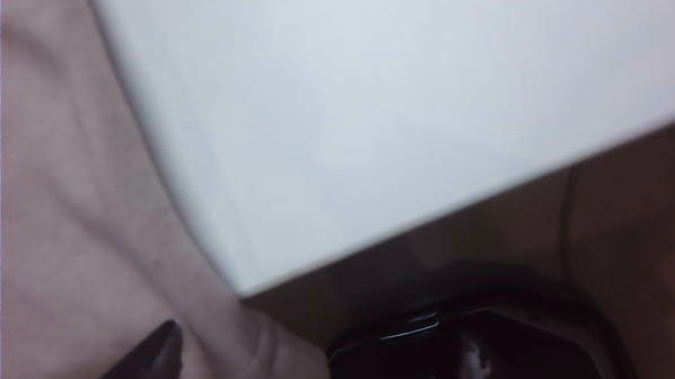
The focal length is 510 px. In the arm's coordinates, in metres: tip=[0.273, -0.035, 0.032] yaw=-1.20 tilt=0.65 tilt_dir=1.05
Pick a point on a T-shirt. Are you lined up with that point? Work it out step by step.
T-shirt: at (265, 366)
Where the gripper would land, going straight down: (335, 326)
Error right in the image ~ -0.021 m
Error up in the image ~ -0.015 m
Image right, in the arm's axes = (cos(yaw), sin(yaw)) = (cos(-1.20), sin(-1.20)) = (0.362, -0.932)
Image up, in the arm's axes = (-sin(yaw), cos(yaw)) = (0.932, 0.362)
Move = error right * image right + error up * image up = -0.021 * (0.362, -0.932) + (-0.015) * (0.932, 0.362) = (-0.022, 0.014) m
Target = tip + move = (0.273, -0.035) + (-0.022, 0.014) = (0.251, -0.021) m
Length of the move = sqrt((-0.022)**2 + 0.014**2) = 0.026 m
Lined up (within 0.02 m)? 0.026 >= 0.02, so no
